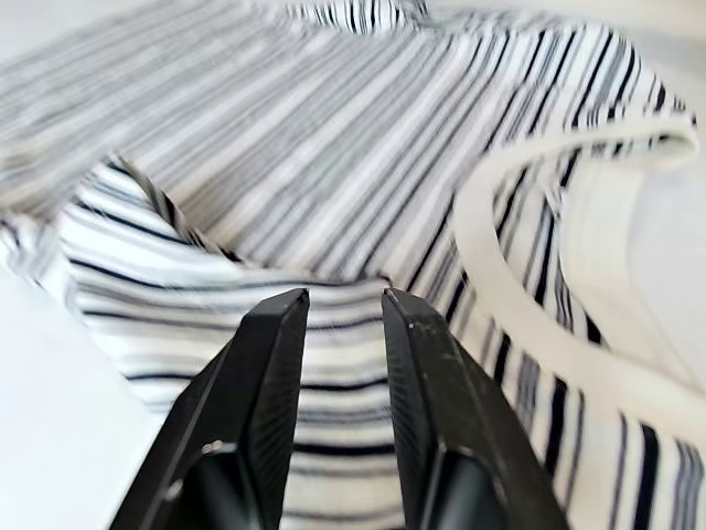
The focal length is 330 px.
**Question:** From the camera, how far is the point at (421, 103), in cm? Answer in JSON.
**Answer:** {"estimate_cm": 25.5}

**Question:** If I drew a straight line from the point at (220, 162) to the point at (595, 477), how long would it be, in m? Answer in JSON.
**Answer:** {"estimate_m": 0.240}

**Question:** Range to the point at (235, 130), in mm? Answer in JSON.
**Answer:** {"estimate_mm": 235}

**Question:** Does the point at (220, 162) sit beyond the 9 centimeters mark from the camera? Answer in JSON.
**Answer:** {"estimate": true}

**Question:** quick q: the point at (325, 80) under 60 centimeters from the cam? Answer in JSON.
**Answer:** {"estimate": true}

